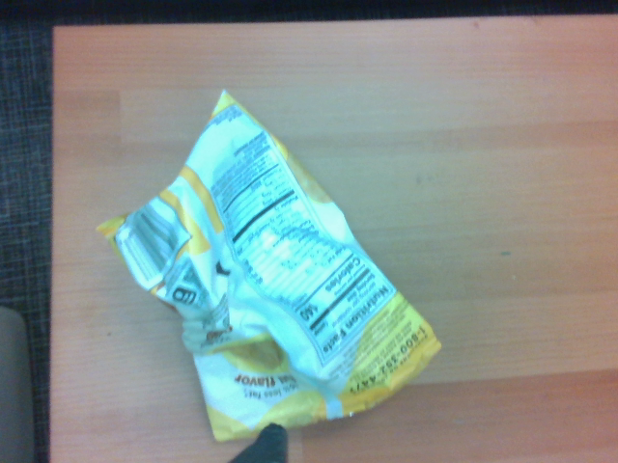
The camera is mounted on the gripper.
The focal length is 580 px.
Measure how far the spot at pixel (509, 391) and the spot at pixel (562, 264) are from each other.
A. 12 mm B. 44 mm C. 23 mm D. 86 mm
D. 86 mm
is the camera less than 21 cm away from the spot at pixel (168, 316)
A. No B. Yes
A. No
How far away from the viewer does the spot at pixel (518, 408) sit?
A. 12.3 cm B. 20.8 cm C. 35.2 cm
C. 35.2 cm
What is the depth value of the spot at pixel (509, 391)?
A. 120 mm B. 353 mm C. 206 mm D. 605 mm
B. 353 mm
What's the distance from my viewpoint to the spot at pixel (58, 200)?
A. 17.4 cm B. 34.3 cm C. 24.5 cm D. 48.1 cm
B. 34.3 cm
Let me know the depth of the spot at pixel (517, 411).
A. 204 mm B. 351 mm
B. 351 mm
